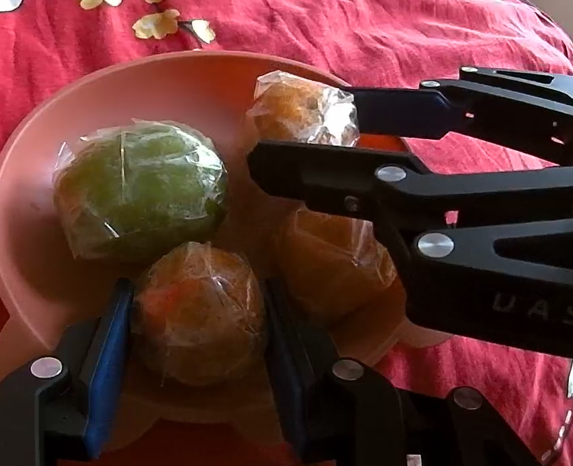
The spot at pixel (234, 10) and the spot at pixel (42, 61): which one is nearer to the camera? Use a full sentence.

Depth-wise, of the spot at pixel (234, 10) and the spot at pixel (42, 61), the nearer is the spot at pixel (42, 61).

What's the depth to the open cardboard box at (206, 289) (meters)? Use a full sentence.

I can't answer that: there isn't an open cardboard box in the photo.

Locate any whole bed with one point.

I can't see the whole bed here.

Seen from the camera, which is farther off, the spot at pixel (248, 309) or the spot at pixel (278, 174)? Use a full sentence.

Out of the spot at pixel (248, 309) and the spot at pixel (278, 174), the one further from the camera is the spot at pixel (278, 174).

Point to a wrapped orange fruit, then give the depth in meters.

(200, 324), 0.093 meters

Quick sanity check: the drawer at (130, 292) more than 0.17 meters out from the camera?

I can't spot any drawer.

